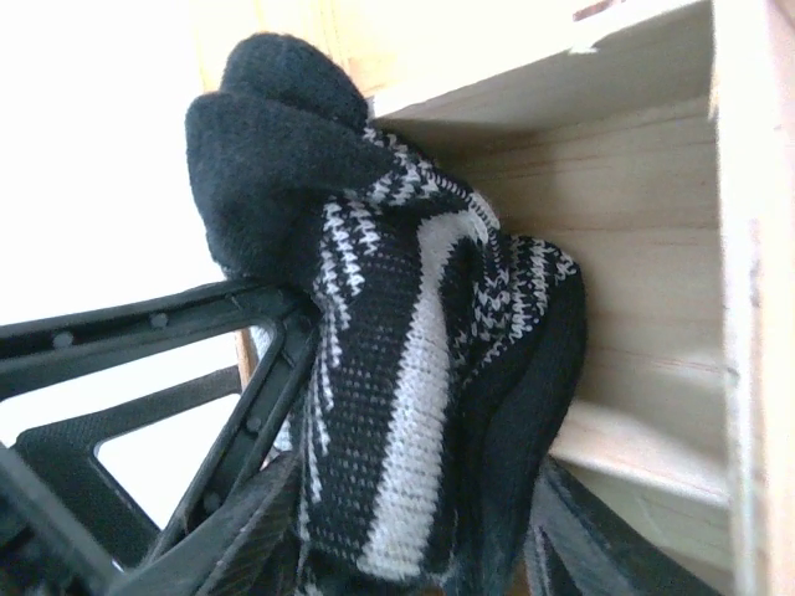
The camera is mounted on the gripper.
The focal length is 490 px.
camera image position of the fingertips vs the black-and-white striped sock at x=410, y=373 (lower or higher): Lower.
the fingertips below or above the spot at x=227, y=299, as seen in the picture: Below.
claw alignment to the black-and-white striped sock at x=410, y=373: Left 1 mm and up 25 mm.
